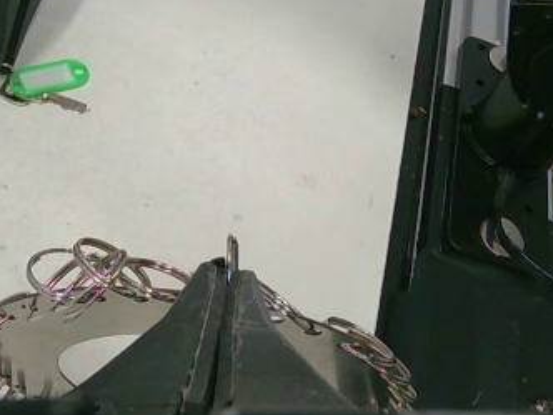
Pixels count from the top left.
The depth offset of the spot at (492, 294) relative to the spot at (247, 299) is 28 centimetres.
Of the spot at (437, 90) and the spot at (535, 79), the one sitting further away is the spot at (437, 90).
The camera is separated from the spot at (352, 35) by 49 centimetres.
